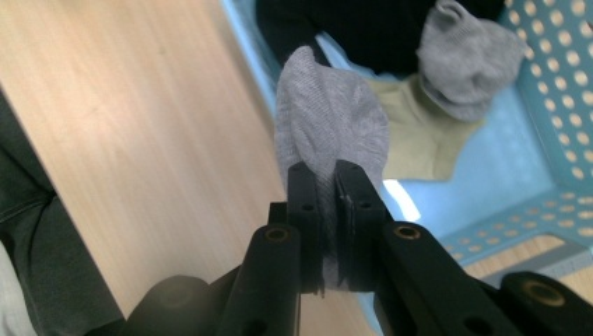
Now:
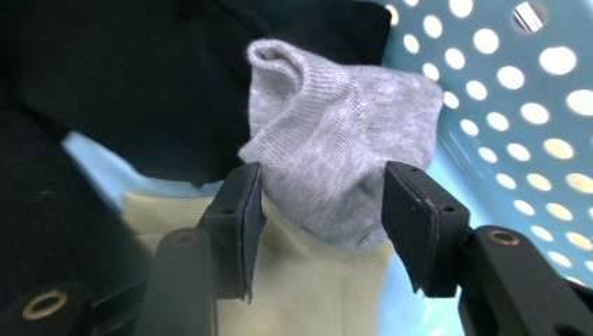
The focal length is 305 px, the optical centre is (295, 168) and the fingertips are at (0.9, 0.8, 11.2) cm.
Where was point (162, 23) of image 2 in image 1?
out of view
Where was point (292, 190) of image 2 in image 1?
[441, 71]
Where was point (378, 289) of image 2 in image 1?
[459, 149]
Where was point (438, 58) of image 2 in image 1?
[528, 26]
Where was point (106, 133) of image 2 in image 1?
[342, 35]
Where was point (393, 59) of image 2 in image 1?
[502, 22]
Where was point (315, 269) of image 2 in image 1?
[426, 132]
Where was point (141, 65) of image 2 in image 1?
[369, 4]
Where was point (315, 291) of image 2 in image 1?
[423, 144]
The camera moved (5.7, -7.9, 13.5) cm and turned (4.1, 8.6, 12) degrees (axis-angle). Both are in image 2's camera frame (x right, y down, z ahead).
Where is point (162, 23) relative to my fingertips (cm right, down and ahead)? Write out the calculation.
In image 1: out of view, so can't triangulate
Estimated depth ~ 11.9 cm
Right of the camera = (x - centre x) * depth / focal length = (162 - 295) * 11.9 / 305 = -5.2 cm
Down from the camera = (y - centre y) * depth / focal length = (23 - 168) * 11.9 / 305 = -5.7 cm
Offset = (right, down, depth) - fingertips = (-5.2, -5.7, 11.9) - (0.9, 0.8, 11.2) = (-6.1, -6.5, 0.7) cm
If I closed now, would that point be between the fingertips? no
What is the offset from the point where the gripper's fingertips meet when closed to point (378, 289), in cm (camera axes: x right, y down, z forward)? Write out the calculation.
In image 1: (459, 149)
Lens distortion: small
Without the rotation = (459, 149) rotated by (-4.1, -8.6, -12) degrees = (399, 144)
Parallax in y = 144 - 289 = -145 px
Pixels from centre = 144 - 168 = -24 px
Depth = (focal length * move down - pixels from centre * move ahead) / parallax = (305 * (-7.9) - (-24) * 13.5) / (-145) = (-2409.5 - (-324)) / (-145) = -2085.5 / (-145) = 14.4 cm
Right of the camera = (x - centre x) * depth / focal length = (378 - 295) * 14.4 / 305 = 3.9 cm
Down from the camera = (y - centre y) * depth / focal length = (289 - 168) * 14.4 / 305 = 5.7 cm
Offset = (right, down, depth) - fingertips = (3.9, 5.7, 14.4) - (0.9, 0.8, 11.2) = (3.0, 4.9, 3.2) cm
If I closed now, would that point be between the fingertips? no
